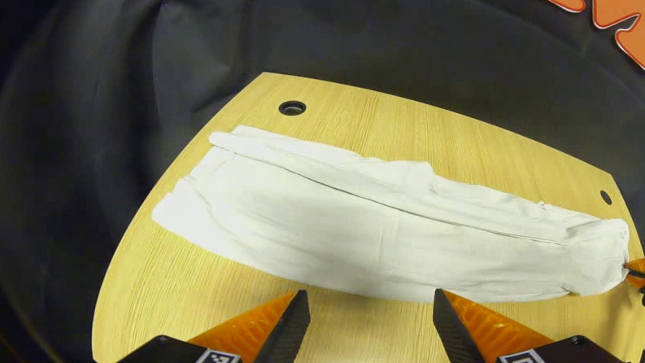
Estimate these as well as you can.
Query: How far from the spot at pixel (489, 213) is the spot at pixel (234, 203) in centimetres?
Result: 30.6 cm
Query: What distance is the spot at pixel (540, 250) from the camera at in centimetres?
Result: 23.9 cm
Query: Let me know whether the spot at pixel (489, 213) is farther from the camera than 50 cm. Yes or no?
Result: no
